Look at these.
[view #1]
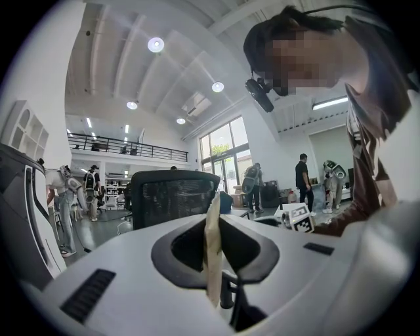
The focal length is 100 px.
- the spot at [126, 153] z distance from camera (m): 4.45
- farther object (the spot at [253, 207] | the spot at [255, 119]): spot at [255, 119]
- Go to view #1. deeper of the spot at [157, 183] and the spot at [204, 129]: spot at [204, 129]
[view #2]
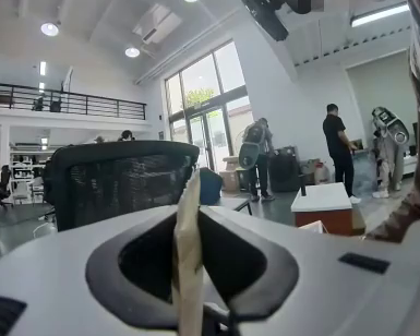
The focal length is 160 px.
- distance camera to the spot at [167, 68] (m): 5.45
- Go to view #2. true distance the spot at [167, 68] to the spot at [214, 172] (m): 5.45
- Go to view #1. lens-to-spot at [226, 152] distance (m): 5.37
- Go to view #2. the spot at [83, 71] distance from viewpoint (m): 4.30
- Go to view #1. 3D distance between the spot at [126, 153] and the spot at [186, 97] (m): 4.55
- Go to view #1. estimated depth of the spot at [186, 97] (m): 4.74
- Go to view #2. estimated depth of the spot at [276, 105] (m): 3.72
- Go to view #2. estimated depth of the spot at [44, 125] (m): 3.48
